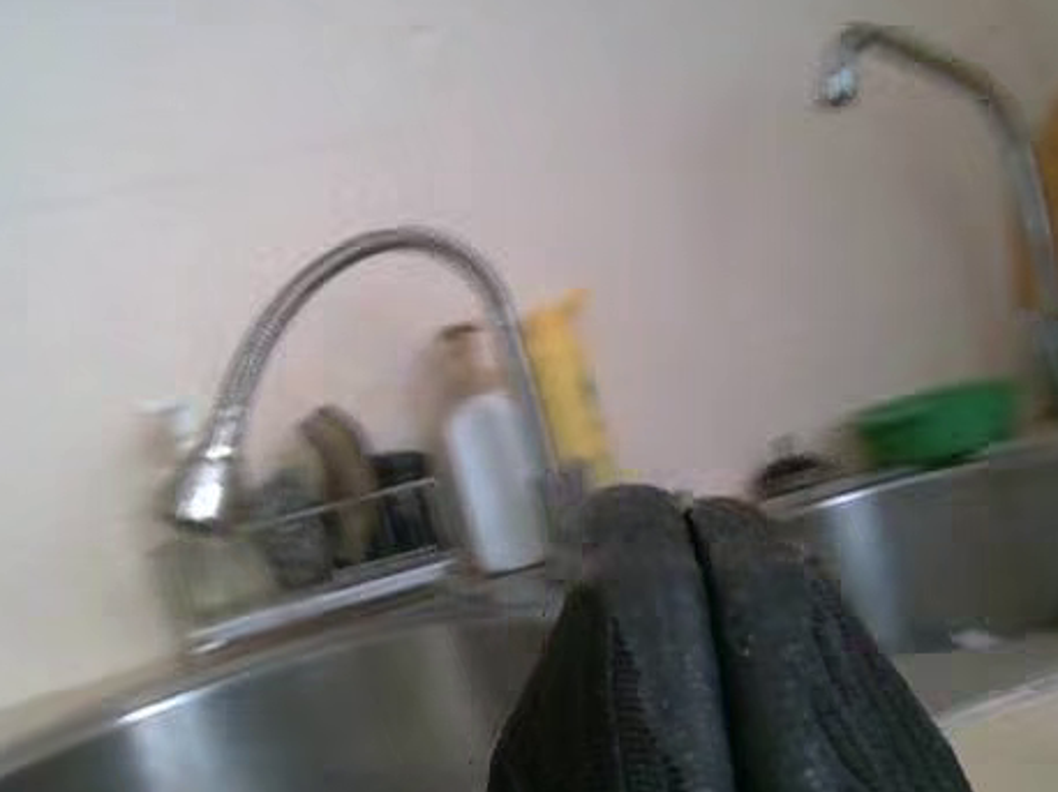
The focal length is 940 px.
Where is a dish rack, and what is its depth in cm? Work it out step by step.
Pixel: (232, 592)
Endpoints: (168, 599), (448, 529)
Size in the image = √((448 − 168)² + (599 − 529)²) = 289 px
Real size ≈ 19.5 cm
Distance = focal length × real size / size in the image = 940 × 19.5 / 289 = 63.4 cm
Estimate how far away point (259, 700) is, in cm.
58.5
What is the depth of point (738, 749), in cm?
6.3
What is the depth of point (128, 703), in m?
0.57
